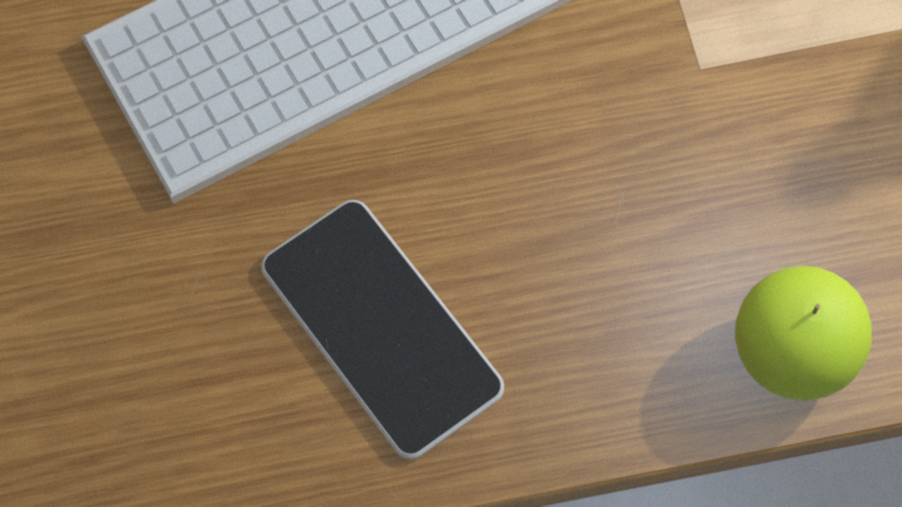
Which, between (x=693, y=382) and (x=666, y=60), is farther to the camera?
(x=666, y=60)

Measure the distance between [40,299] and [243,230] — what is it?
13.0 centimetres

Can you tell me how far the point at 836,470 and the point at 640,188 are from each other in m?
0.648

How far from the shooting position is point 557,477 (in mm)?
1003

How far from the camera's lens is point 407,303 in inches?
40.78

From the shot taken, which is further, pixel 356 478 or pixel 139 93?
pixel 139 93

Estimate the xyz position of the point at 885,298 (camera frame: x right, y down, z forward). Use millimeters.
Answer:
(263, 27, 1042)

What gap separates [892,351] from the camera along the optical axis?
40.54 inches

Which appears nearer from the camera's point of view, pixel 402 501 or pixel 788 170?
pixel 402 501

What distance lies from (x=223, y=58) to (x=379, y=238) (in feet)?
0.515

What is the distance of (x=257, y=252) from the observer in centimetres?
105.8

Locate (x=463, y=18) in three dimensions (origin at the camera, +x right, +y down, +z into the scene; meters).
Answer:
(0.008, -0.150, 1.101)

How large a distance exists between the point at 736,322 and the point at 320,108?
0.292 m

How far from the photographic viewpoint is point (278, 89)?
1.081 meters

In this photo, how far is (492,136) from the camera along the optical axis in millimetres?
1086

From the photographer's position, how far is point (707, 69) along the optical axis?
1.101 m

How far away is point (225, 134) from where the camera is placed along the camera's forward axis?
3.508 feet

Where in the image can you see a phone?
(382,329)
